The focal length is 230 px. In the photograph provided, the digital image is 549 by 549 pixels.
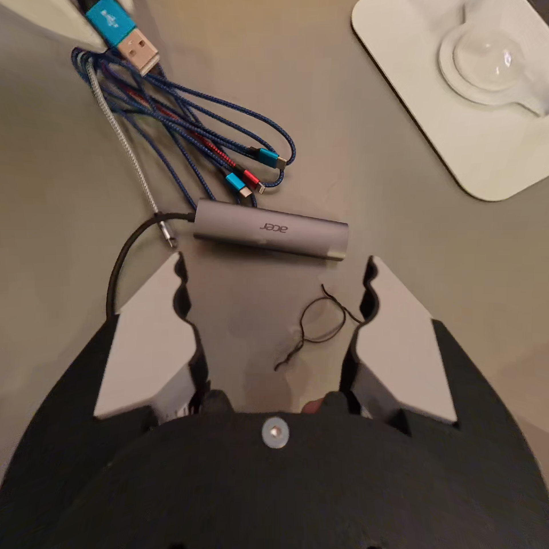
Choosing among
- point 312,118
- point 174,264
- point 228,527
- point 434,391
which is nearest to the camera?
point 228,527

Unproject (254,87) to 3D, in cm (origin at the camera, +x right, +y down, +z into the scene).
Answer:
(-1.8, -16.5, 20.3)

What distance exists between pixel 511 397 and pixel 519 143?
0.21 m

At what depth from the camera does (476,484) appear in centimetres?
4.6

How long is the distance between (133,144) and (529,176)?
33.2 cm

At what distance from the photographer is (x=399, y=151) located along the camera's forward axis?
0.20 metres

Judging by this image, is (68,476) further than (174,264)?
No

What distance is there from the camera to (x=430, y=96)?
0.20 m

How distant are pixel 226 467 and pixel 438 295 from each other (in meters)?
0.19

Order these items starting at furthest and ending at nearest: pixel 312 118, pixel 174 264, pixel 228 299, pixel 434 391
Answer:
pixel 312 118, pixel 228 299, pixel 174 264, pixel 434 391

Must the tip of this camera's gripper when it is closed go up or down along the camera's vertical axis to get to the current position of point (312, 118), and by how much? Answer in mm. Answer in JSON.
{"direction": "up", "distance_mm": 121}

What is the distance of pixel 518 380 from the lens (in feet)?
0.56

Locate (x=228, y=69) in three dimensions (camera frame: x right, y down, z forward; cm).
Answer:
(-4.1, -18.3, 20.5)

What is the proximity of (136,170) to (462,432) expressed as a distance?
0.24 meters

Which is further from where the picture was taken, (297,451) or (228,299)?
(228,299)

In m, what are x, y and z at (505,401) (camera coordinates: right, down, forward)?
(0.168, 0.092, 0.167)

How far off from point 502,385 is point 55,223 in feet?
1.17

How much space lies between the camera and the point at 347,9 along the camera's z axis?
0.22 m

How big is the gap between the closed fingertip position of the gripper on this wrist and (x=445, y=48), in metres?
0.25

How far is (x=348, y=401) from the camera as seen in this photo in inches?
6.38

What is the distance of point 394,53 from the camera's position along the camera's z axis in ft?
0.69

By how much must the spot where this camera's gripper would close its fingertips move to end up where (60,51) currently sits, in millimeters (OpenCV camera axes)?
(-187, -180, 48)

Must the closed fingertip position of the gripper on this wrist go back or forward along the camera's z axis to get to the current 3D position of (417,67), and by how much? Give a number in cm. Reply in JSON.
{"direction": "forward", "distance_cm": 5.5}

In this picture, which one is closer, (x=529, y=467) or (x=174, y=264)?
(x=529, y=467)

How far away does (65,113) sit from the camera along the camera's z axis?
0.630ft

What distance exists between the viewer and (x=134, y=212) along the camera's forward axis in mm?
181

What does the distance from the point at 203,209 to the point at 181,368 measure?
119mm
